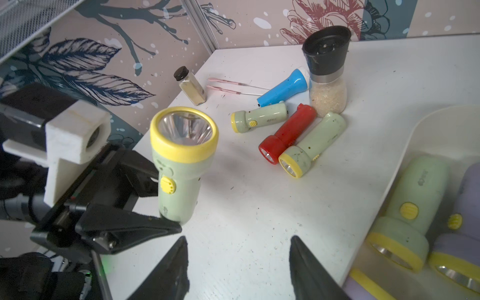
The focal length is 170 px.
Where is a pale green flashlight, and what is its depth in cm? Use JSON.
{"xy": [184, 130], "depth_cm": 11.8}
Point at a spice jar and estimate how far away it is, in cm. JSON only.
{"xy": [325, 46], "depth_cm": 24.8}
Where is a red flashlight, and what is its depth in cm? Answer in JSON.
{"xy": [275, 144], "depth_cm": 29.8}
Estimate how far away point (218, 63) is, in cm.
63.5
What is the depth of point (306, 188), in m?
0.28
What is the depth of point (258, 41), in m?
0.60
